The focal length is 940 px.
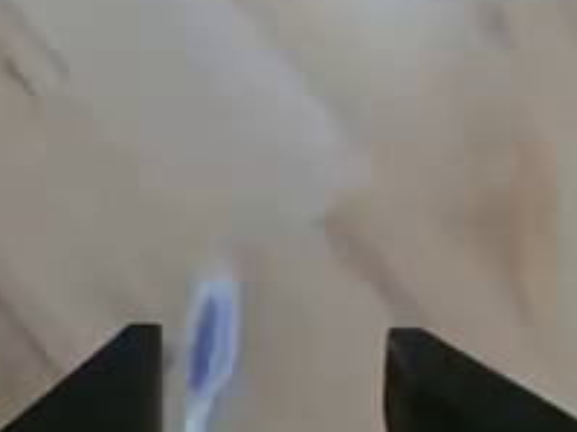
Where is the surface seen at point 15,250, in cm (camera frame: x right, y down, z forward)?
(-7.1, 0.9, 24.1)

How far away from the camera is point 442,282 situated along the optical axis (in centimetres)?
24.0

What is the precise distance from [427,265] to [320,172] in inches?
1.39

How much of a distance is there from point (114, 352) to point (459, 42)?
16.4 centimetres

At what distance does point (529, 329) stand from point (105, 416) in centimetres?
17.8

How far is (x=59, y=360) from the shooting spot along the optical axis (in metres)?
0.242

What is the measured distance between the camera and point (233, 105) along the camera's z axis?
0.783 ft

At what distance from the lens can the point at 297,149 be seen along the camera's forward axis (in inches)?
9.41

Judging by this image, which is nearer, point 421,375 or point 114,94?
point 421,375

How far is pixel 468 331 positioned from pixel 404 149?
48mm

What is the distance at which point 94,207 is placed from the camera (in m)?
0.240

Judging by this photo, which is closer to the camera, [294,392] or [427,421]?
[427,421]

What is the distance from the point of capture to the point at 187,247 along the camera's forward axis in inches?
9.46

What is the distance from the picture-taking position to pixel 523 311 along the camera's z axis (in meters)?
0.241

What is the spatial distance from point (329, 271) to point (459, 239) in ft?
0.108

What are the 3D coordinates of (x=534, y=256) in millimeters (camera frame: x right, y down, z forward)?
(60, 10, 240)

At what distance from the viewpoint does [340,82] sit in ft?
0.782

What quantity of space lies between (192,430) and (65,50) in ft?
0.339

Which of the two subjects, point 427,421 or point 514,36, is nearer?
point 427,421

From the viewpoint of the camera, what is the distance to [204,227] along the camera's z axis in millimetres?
240

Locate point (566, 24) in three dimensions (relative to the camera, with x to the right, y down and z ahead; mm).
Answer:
(67, -47, 237)
